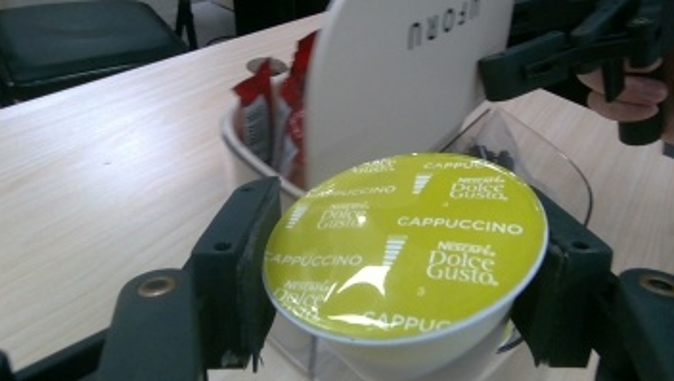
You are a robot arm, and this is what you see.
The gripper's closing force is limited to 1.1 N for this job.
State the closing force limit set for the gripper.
The gripper's closing force limit is 1.1 N.
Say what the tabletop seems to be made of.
Light wood or wood-look laminate
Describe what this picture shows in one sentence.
A dark gripper holds a Dolce Gusto cappuccino capsule with a yellow-green top above a light wood-look table, with a white lid, a tub of red packets and another gripper behind it.
Who is nearer to the camera, the point at (136, 211) or the point at (249, 79)?
point at (249, 79)
How far into the scene is the coffee capsule at (406, 244), counting from the camera? Answer in centimetres. Leave out the unit.
7.3
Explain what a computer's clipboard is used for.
A clipboard temporarily holds copied or cut data so it can be pasted elsewhere.
What's the camera's distance to the point at (397, 280)? Answer in centimetres. Leave out the unit.
6.8
Along the viewing direction, how far away is the point at (251, 295)? Answer in centimetres. Leave out the unit.
7.4
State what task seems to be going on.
Picking up or moving a coffee capsule
